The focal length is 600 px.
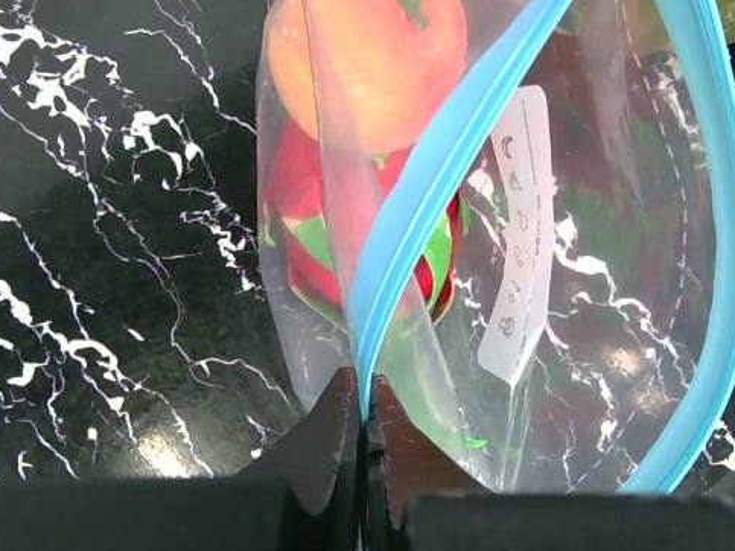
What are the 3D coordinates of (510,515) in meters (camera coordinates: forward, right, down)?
(0.034, 0.008, 0.014)

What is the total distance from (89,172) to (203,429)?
0.157 m

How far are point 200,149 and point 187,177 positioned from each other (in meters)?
0.017

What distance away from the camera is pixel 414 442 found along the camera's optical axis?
100mm

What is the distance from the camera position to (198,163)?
34.2 centimetres

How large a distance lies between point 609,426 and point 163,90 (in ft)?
1.126

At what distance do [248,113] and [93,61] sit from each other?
89 mm

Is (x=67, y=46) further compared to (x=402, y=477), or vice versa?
(x=67, y=46)

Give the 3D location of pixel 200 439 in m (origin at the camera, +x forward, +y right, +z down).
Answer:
(0.332, -0.095, 0.093)

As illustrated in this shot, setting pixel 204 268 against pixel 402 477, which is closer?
pixel 402 477

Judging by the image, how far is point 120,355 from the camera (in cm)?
32.8

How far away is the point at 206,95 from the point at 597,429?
318 mm

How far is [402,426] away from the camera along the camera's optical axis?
0.107 m

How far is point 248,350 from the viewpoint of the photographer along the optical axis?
339mm

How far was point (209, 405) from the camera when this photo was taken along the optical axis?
1.095 ft

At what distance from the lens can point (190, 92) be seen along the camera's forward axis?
344 mm

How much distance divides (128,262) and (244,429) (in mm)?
114

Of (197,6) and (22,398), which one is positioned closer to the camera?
(22,398)

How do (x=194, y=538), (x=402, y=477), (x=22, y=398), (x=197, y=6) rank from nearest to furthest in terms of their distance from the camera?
(x=194, y=538)
(x=402, y=477)
(x=22, y=398)
(x=197, y=6)

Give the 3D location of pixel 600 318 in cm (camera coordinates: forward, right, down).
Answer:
(38.4, 15.2, 2.8)

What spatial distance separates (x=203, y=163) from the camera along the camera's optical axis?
13.48 inches

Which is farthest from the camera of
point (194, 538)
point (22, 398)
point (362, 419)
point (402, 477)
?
point (22, 398)

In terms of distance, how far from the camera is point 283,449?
0.310ft
